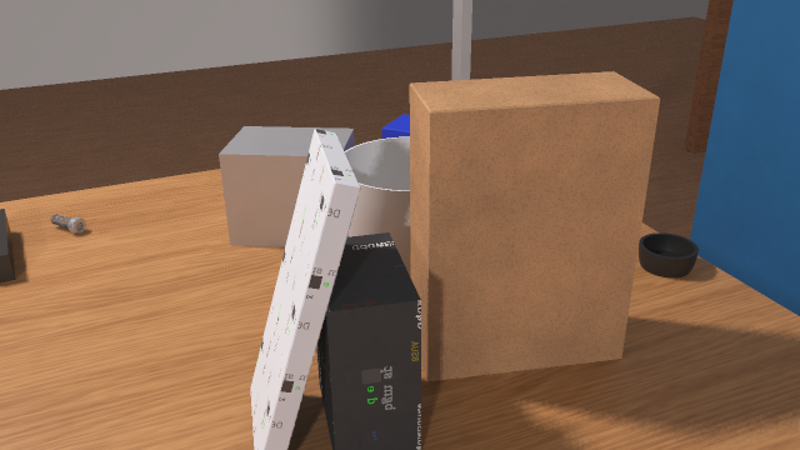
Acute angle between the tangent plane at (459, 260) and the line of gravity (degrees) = 0
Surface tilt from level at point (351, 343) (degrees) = 90
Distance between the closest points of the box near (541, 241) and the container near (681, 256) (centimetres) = 6.9
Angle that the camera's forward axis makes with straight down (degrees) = 64
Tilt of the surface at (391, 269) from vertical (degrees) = 90
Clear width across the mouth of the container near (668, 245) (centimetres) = 3.4
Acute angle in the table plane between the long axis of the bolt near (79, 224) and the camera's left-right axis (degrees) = 28
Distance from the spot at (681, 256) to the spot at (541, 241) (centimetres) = 18.9
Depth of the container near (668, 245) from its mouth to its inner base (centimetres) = 1.2
